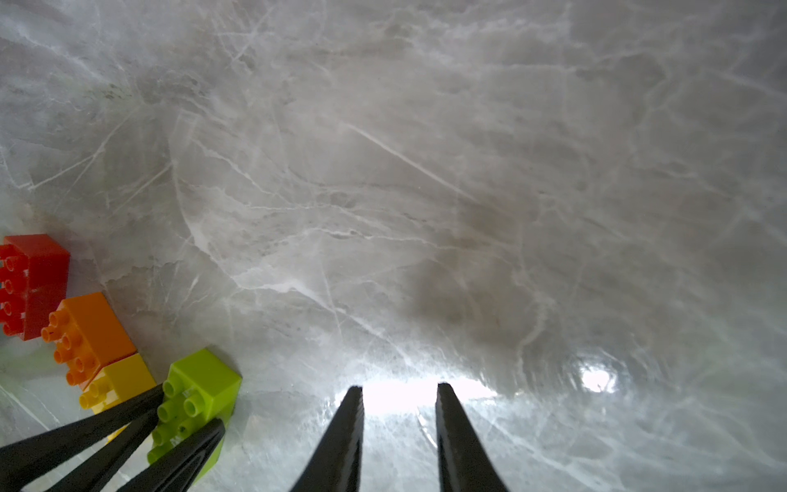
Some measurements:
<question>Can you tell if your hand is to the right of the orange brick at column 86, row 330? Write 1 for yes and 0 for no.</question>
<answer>1</answer>
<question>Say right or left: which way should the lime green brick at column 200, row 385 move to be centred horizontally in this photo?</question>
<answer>Right</answer>
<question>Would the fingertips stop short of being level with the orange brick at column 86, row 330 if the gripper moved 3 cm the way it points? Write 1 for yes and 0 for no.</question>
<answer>1</answer>
